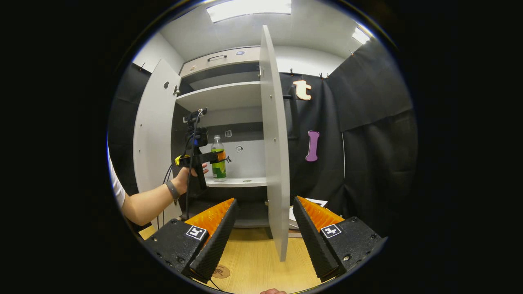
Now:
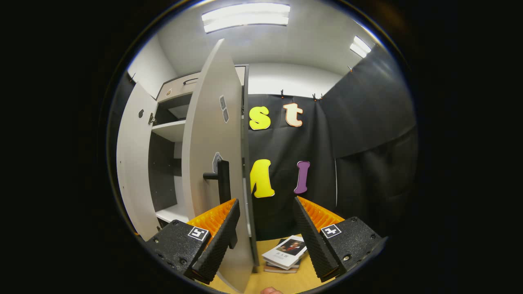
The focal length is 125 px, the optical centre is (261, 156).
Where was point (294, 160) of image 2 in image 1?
[305, 129]
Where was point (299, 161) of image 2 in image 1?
[309, 130]
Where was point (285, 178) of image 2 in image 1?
[297, 146]
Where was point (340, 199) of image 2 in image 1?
[348, 170]
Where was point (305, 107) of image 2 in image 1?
[313, 84]
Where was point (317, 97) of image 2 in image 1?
[323, 76]
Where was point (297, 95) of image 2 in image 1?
[305, 73]
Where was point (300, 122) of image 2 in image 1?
[309, 96]
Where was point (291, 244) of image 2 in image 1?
hidden
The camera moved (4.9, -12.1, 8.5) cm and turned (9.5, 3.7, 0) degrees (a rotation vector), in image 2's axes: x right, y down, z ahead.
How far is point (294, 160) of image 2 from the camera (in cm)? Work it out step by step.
In image 1: (305, 129)
Lens distortion: too large to triangulate
Estimated depth ~ 86.3 cm
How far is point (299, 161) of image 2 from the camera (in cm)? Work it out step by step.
In image 1: (309, 130)
Lens distortion: too large to triangulate
Estimated depth ~ 86.9 cm
